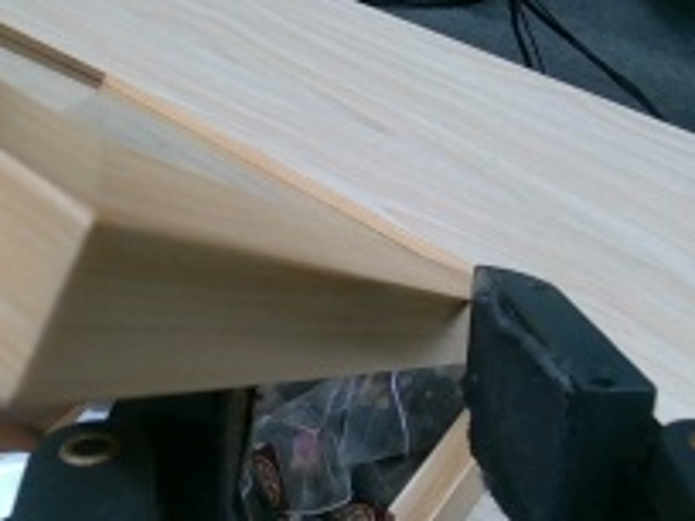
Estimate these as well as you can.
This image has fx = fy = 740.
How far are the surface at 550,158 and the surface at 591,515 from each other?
380 millimetres
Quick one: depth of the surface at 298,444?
222 millimetres
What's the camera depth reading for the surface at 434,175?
419 millimetres
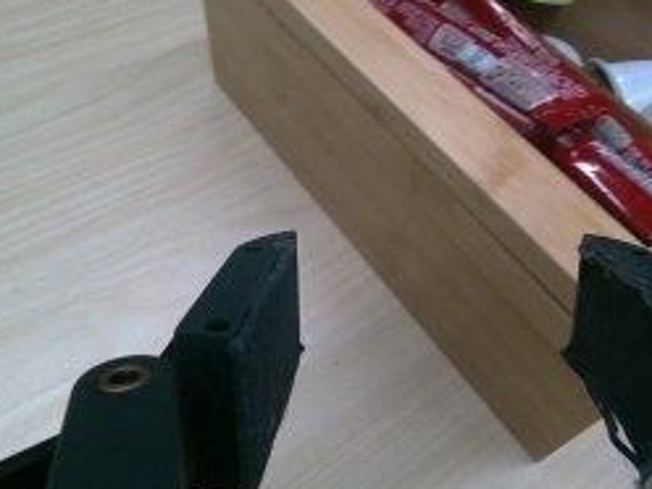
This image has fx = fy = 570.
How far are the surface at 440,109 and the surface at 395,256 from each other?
65 millimetres
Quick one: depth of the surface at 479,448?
194 millimetres
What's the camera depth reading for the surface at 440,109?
165 millimetres
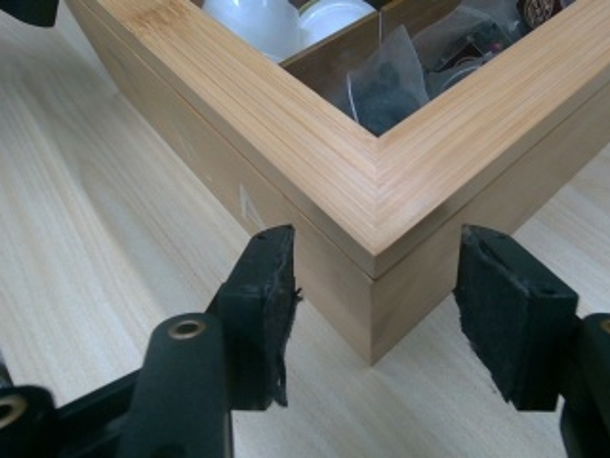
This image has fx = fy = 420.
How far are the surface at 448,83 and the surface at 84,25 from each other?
183 millimetres
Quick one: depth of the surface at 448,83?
165 millimetres
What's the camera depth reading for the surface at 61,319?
185 millimetres
